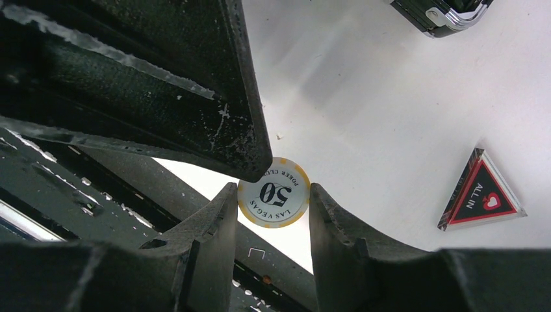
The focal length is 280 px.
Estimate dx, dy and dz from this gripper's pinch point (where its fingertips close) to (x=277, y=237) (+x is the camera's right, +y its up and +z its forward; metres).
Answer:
(0.002, -0.047, 0.071)

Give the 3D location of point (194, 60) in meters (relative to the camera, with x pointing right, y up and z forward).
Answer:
(-0.022, 0.025, 0.074)

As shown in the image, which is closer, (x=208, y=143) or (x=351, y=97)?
(x=208, y=143)

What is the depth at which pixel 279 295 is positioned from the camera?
0.247m

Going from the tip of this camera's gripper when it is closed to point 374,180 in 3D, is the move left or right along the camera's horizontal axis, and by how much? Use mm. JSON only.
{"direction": "right", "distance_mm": 77}

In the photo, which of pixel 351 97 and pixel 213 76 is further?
pixel 351 97

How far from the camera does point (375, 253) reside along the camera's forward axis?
0.205 ft

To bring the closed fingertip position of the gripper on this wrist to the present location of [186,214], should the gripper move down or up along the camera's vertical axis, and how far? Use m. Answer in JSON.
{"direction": "down", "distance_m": 0.031}

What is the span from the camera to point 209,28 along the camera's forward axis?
0.070 metres

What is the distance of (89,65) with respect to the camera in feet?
0.217

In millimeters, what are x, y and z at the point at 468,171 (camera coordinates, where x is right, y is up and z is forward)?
(149, -12, 218)

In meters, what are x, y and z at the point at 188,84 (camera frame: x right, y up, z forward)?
(-0.024, 0.019, 0.076)

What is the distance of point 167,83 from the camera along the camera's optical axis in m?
0.075

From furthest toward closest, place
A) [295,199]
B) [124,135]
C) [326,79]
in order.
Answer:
[326,79] → [295,199] → [124,135]

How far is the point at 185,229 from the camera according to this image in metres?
0.085

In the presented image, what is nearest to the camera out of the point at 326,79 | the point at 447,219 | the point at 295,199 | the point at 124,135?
the point at 124,135

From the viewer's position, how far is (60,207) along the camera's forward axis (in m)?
0.202

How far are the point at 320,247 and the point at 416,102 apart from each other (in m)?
0.158

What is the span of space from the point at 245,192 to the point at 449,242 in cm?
19.0

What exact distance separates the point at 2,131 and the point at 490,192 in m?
0.360

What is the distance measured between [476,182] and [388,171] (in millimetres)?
69

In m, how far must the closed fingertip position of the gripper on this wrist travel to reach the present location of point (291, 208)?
0.014

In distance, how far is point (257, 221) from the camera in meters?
0.151

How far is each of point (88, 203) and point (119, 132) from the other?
16.6cm

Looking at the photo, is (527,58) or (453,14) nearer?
(453,14)

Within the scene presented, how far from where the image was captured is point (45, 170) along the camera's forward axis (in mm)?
197

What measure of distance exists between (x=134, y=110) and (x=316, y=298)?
231 millimetres
